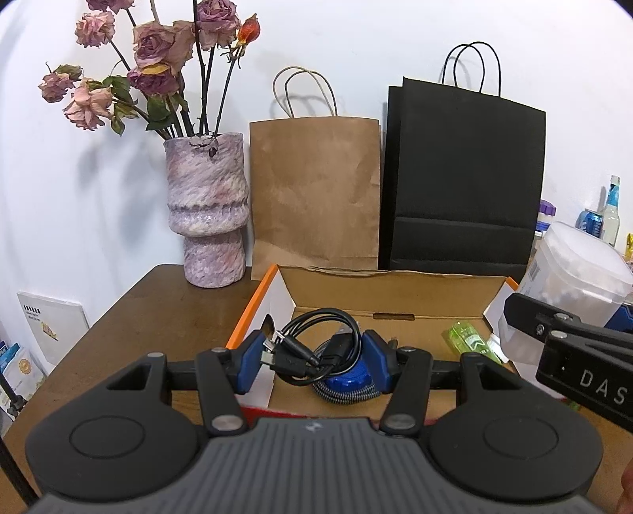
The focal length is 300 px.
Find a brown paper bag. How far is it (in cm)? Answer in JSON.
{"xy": [315, 170], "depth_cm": 43.1}
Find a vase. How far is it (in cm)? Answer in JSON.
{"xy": [207, 189], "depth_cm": 38.7}
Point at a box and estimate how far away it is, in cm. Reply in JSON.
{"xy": [414, 307], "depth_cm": 38.8}
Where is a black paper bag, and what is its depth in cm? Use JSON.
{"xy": [465, 154], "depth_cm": 36.2}
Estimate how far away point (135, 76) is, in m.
0.242
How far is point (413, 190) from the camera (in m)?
0.386
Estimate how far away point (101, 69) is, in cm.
40.0
